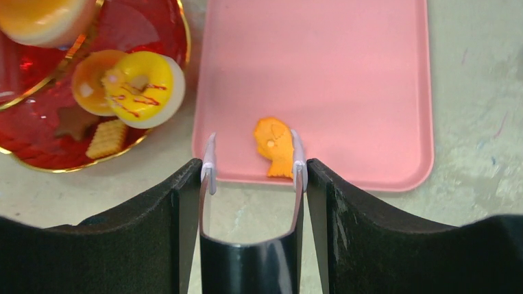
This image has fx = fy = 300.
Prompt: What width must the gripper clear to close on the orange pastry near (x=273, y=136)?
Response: 34 mm.

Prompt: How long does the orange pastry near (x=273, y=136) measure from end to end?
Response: 55 mm.

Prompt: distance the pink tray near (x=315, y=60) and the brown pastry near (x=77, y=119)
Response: 249 mm.

